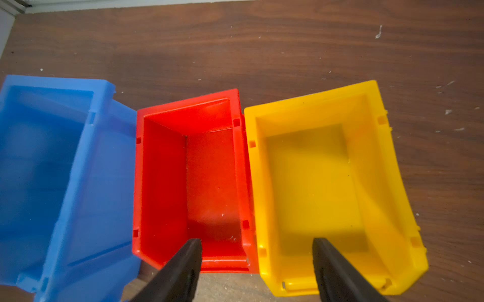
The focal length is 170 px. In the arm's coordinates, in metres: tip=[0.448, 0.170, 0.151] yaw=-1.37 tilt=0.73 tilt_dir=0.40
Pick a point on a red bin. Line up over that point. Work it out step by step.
Red bin: pixel (194, 196)
Where the gripper would land: (261, 230)
Error right in the picture ~ -0.105 m
Error up in the picture ~ 0.025 m
Picture right, in the arm's axes = (cos(yaw), sin(yaw)) = (cos(-1.37), sin(-1.37)) = (0.199, -0.980)
Picture up, in the arm's axes = (-sin(yaw), cos(yaw)) = (0.980, 0.199)
Move = error right * picture right + error up * picture up = -0.105 * (0.199, -0.980) + 0.025 * (0.980, 0.199) = (0.004, 0.108) m
Goal = tip + move = (0.448, 0.170) + (0.004, 0.108) = (0.452, 0.278) m
Length of the move = sqrt(0.004**2 + 0.108**2) = 0.108 m
Lined up before moving (within 0.02 m)? 0.108 >= 0.02, so no
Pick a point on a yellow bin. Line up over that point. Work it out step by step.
Yellow bin: pixel (328, 185)
Where the gripper would land: (261, 230)
Error right in the picture ~ 0.078 m
Error up in the picture ~ 0.041 m
Picture right, in the arm's axes = (cos(yaw), sin(yaw)) = (cos(-1.37), sin(-1.37)) = (0.199, -0.980)
Picture up, in the arm's axes = (-sin(yaw), cos(yaw)) = (0.980, 0.199)
Move = error right * picture right + error up * picture up = 0.078 * (0.199, -0.980) + 0.041 * (0.980, 0.199) = (0.056, -0.068) m
Goal = tip + move = (0.448, 0.170) + (0.056, -0.068) = (0.504, 0.102) m
Length of the move = sqrt(0.056**2 + (-0.068)**2) = 0.088 m
Lined up before moving (within 0.02 m)? 0.088 >= 0.02, so no
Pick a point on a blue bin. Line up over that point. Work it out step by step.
Blue bin: pixel (68, 131)
Where the gripper would land: (261, 230)
Error right in the picture ~ -0.288 m
Error up in the picture ~ 0.111 m
Picture right, in the arm's axes = (cos(yaw), sin(yaw)) = (cos(-1.37), sin(-1.37)) = (0.199, -0.980)
Picture up, in the arm's axes = (-sin(yaw), cos(yaw)) = (0.980, 0.199)
Move = error right * picture right + error up * picture up = -0.288 * (0.199, -0.980) + 0.111 * (0.980, 0.199) = (0.051, 0.304) m
Goal = tip + move = (0.448, 0.170) + (0.051, 0.304) = (0.499, 0.474) m
Length of the move = sqrt(0.051**2 + 0.304**2) = 0.308 m
Lined up before moving (within 0.02 m)? 0.308 >= 0.02, so no
